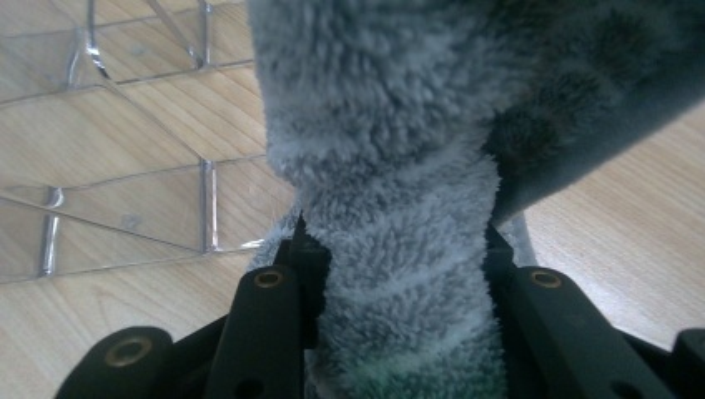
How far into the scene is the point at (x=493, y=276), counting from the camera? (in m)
Approximately 0.076m.
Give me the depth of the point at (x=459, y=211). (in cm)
Approximately 7.4cm.
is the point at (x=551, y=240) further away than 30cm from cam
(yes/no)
No.
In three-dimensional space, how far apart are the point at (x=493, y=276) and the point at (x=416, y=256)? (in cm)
Approximately 1.8cm.
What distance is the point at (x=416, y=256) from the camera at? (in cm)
Approximately 7.1cm.
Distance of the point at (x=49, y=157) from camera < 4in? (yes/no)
No.
